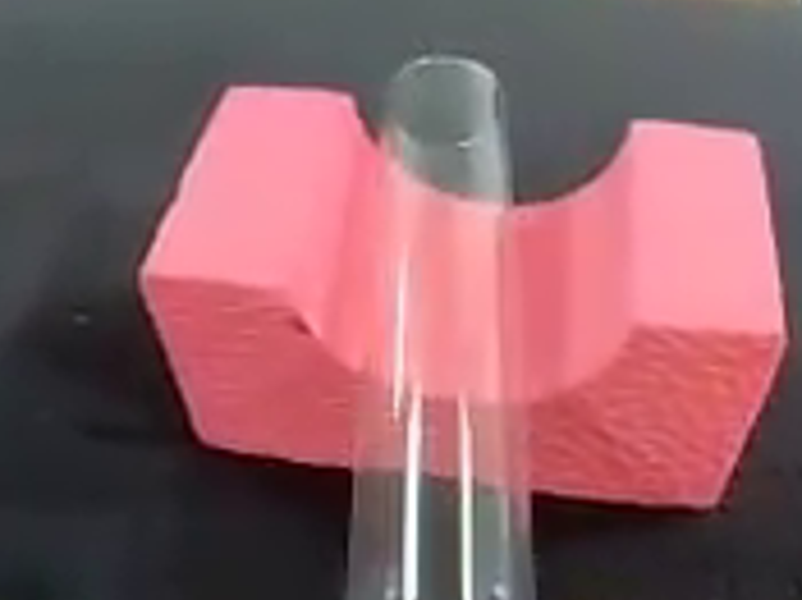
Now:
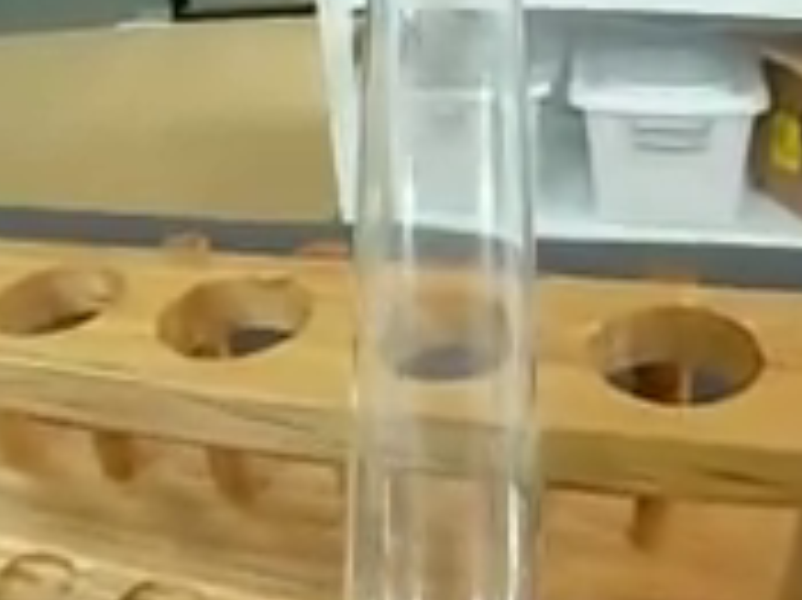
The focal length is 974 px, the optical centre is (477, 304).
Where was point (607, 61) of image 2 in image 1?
out of view
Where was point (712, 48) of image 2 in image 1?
out of view
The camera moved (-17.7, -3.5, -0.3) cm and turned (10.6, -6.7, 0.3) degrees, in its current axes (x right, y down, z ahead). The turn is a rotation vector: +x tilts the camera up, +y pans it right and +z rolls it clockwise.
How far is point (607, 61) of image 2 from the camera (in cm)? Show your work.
In image 1: out of view, so can't triangulate
Depth by eye ≈ 152.5 cm
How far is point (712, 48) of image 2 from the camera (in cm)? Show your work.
In image 1: out of view, so can't triangulate
Depth by eye ≈ 154.7 cm
